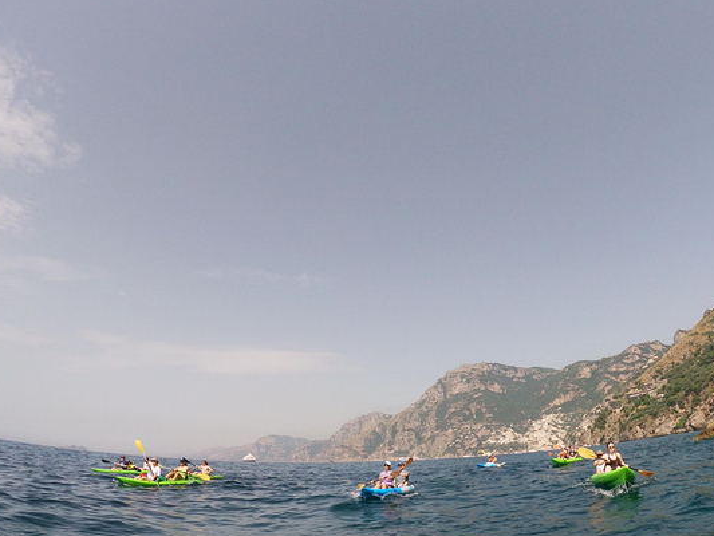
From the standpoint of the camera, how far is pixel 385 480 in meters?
28.4

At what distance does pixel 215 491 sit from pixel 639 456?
41.9 meters

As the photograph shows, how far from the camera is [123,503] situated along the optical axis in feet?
85.0

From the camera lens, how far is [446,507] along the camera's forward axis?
25657 mm

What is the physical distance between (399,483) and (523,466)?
36.0 metres

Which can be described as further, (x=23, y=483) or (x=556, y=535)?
(x=23, y=483)

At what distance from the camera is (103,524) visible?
19.8m

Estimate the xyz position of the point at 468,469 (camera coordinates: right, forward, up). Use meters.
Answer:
(16.53, 65.45, -28.56)

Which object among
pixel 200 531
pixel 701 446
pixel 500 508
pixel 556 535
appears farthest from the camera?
pixel 701 446

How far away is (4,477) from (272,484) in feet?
67.9

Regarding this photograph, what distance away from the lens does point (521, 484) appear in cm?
3463

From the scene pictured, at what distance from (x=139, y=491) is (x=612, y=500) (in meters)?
27.5

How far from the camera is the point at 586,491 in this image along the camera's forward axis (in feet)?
79.8

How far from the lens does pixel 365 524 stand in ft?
68.4

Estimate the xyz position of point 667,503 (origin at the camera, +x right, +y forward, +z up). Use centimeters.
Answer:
(1232, 1706, -919)

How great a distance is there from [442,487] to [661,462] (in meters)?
17.4

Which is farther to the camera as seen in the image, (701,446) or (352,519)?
(701,446)

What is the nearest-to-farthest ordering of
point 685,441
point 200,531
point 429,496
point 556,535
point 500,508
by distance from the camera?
point 556,535 → point 200,531 → point 500,508 → point 429,496 → point 685,441

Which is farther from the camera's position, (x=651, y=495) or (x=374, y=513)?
(x=374, y=513)

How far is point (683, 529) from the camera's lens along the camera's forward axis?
1272cm

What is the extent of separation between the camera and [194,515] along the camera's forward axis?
23289 millimetres

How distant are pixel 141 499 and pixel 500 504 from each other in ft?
64.7

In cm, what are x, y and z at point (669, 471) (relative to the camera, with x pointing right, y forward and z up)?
(1985, 2725, -1273)
